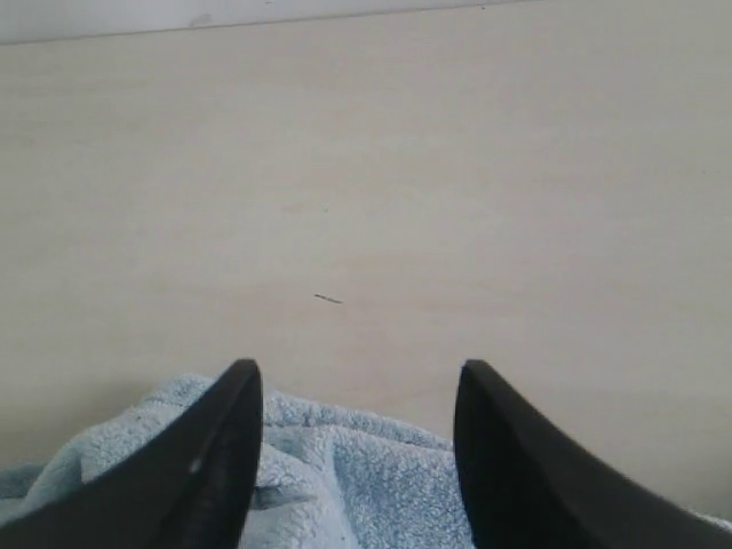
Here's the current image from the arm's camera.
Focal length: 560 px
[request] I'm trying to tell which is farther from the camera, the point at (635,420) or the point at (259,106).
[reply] The point at (259,106).
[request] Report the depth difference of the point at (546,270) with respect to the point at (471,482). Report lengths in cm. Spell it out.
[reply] Twenty-one centimetres.
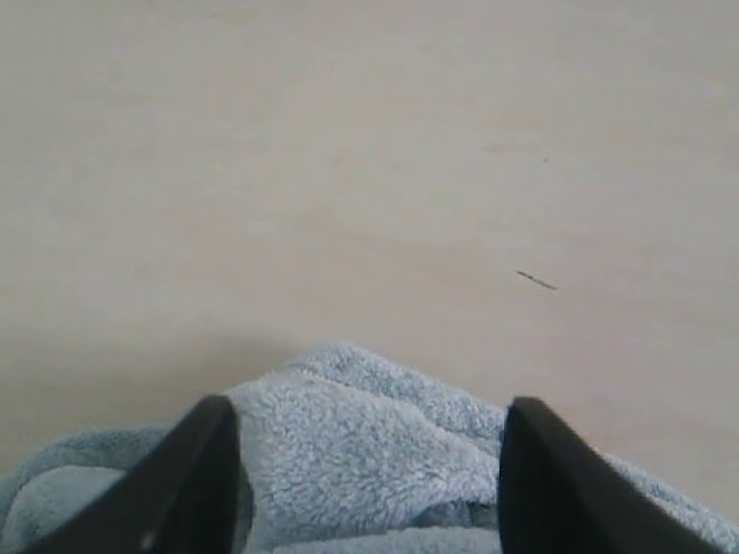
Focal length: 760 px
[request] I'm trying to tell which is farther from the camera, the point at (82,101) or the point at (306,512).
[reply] The point at (82,101).
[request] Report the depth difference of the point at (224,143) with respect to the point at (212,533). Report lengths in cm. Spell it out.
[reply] Twenty-seven centimetres.
